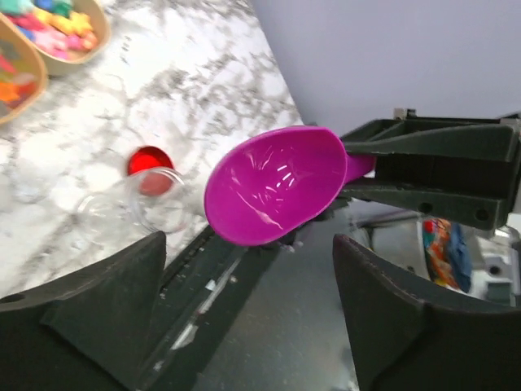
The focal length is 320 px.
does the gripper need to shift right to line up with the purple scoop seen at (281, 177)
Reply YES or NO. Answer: YES.
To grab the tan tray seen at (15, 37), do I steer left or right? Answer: It's left for the tan tray seen at (15, 37).
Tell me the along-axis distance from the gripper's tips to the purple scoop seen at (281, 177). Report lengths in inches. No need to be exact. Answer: Roughly 2 inches ahead of the tips.
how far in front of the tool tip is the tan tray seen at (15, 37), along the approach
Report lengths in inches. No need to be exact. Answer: Roughly 8 inches.
